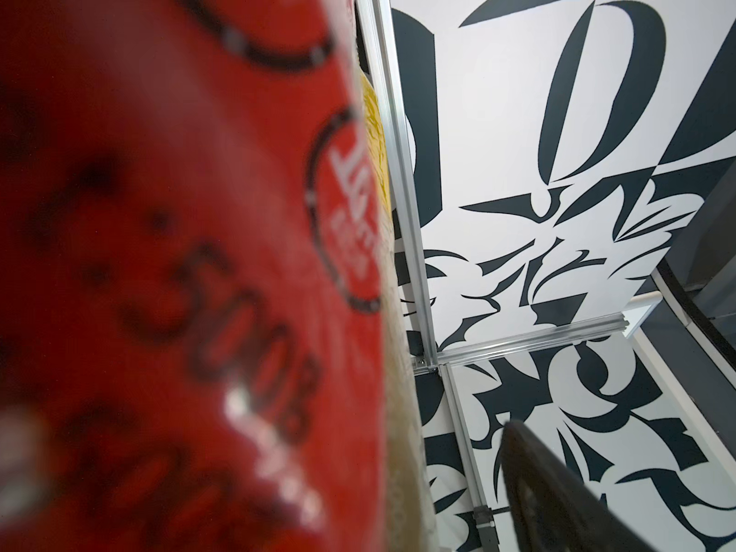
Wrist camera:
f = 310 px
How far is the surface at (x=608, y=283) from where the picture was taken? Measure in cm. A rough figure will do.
~68 cm.
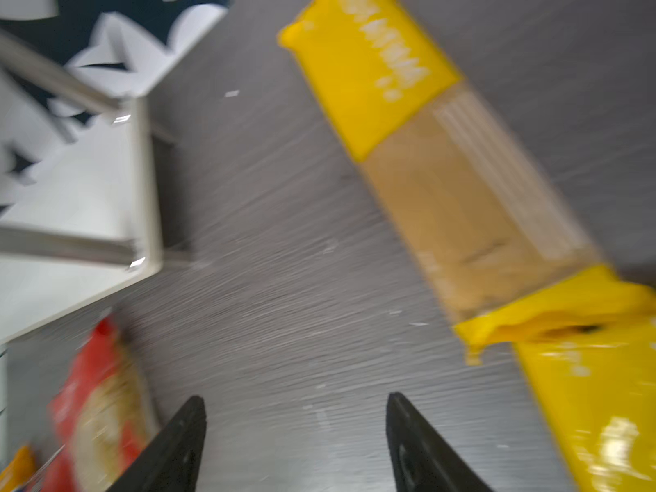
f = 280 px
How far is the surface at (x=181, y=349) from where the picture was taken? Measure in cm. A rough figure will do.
~30 cm.
